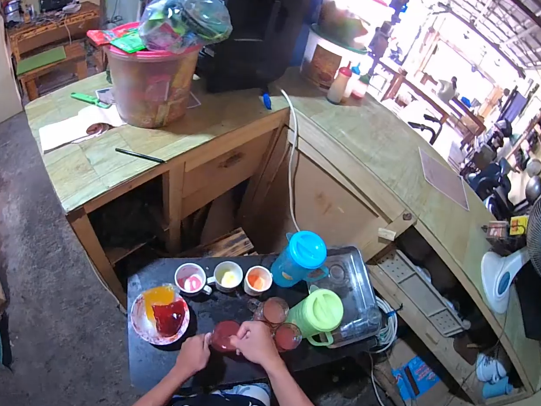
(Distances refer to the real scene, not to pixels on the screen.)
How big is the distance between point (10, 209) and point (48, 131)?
1287mm

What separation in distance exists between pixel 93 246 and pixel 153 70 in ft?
1.547

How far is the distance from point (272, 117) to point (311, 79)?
303 mm

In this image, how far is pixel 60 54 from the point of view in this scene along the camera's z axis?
164.3 centimetres

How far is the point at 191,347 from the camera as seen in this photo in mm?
548

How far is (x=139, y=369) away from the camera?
0.571 m

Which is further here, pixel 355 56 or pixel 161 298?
pixel 355 56

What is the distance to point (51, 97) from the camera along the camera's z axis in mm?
621

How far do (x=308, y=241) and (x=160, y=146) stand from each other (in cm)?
45.9

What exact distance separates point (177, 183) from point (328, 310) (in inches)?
20.71

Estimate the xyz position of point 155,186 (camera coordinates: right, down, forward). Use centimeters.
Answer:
(-32.0, -4.7, 71.2)

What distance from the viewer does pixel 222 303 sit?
749 mm

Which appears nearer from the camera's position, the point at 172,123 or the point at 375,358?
the point at 172,123

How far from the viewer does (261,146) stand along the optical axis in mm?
995

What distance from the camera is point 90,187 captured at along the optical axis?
50.8 cm

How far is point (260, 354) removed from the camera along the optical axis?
489 millimetres

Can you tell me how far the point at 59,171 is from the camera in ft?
1.620

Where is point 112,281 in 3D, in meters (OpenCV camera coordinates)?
(-0.560, 0.293, 0.832)

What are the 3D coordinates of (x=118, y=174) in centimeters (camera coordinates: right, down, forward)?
(-34.8, -6.7, 55.3)

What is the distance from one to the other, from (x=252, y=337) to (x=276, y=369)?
97 mm

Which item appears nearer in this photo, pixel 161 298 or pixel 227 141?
pixel 161 298
